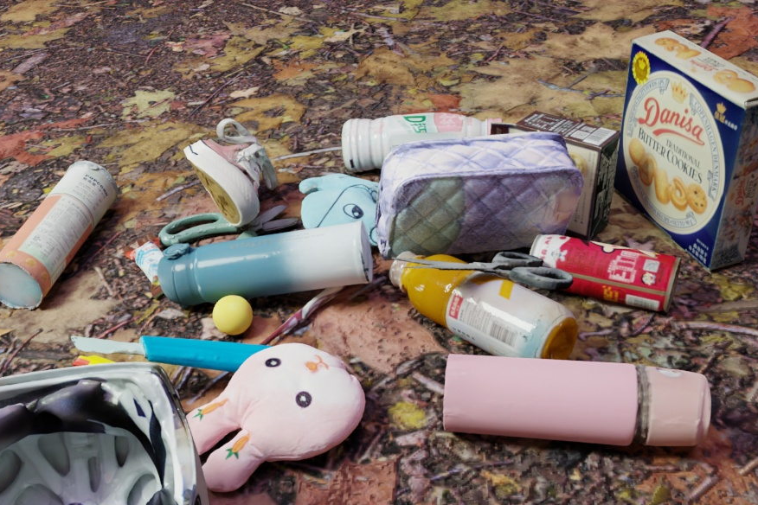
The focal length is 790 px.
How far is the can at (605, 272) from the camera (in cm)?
76.9
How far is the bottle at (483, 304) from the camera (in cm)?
74.4
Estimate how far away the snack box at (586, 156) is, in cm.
86.1
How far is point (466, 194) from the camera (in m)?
0.767
